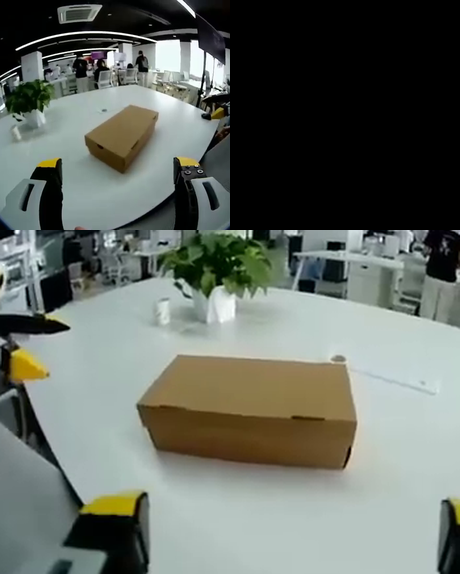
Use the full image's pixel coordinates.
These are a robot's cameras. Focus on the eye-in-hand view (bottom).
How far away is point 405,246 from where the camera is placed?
4284 millimetres

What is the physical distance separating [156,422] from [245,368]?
0.16 meters

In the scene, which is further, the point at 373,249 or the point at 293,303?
the point at 373,249

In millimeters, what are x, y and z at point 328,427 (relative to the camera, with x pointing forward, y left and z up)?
(318, -116, -33)

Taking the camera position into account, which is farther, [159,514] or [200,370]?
[200,370]

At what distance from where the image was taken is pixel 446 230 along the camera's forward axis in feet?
5.46

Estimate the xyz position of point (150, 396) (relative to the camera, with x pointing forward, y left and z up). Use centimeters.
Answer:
(39.2, 11.6, 0.6)

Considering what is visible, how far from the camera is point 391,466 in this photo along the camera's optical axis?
34.4 cm

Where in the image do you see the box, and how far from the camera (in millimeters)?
(249,409), 348 millimeters

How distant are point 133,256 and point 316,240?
12.820 ft

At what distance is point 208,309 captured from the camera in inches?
34.08

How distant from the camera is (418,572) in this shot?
210mm

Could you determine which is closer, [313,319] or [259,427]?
[259,427]

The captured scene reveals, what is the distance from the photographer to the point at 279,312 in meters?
0.96

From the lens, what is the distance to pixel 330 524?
292 millimetres

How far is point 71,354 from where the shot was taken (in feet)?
2.60

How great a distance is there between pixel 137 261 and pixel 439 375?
5963 mm

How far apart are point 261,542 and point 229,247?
77.1 centimetres
